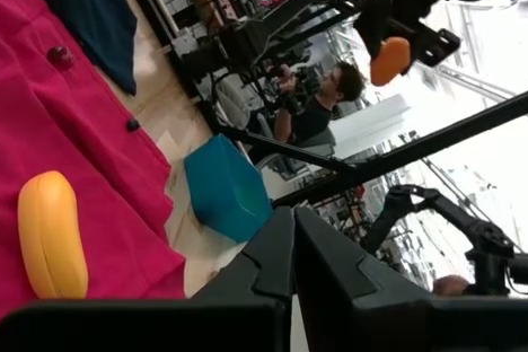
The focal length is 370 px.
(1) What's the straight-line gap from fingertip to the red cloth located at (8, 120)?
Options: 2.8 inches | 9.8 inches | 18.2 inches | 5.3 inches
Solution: 9.8 inches
